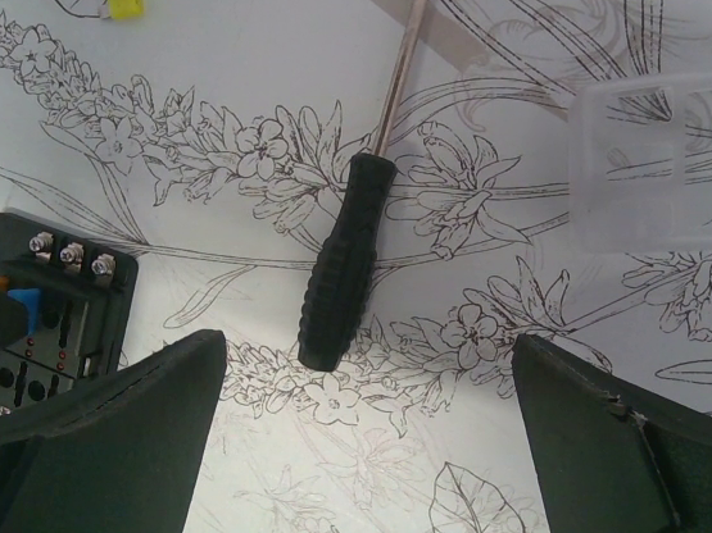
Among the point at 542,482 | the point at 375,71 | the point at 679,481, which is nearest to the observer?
the point at 679,481

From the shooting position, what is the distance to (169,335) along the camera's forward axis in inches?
8.00

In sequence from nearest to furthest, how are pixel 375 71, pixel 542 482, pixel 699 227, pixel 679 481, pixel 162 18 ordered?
pixel 679 481 → pixel 542 482 → pixel 699 227 → pixel 375 71 → pixel 162 18

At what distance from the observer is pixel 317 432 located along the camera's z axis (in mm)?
189

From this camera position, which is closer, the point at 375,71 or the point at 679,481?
the point at 679,481

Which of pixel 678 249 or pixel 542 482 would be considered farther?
pixel 678 249

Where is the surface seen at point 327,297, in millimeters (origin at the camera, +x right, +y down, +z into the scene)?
(-9, 10, 166)

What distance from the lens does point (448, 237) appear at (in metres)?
0.172

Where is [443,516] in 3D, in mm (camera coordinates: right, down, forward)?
(32, 91, 178)

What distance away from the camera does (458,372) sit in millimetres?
174

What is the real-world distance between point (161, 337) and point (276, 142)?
91 mm

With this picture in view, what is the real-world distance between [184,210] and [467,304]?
113mm

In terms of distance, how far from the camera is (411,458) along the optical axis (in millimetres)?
180

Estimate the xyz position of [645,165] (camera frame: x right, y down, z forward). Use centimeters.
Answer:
(9.1, -3.2, 15.5)

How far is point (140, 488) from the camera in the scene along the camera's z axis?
0.308 ft

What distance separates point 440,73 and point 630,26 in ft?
0.196

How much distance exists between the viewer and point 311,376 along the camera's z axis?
0.188m

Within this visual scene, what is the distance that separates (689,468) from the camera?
68 mm

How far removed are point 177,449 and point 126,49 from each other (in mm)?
161

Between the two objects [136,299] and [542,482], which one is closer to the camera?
[542,482]

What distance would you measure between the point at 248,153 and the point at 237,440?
111 mm

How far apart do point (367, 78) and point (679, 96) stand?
3.91 inches

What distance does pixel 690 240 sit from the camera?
15.2 centimetres
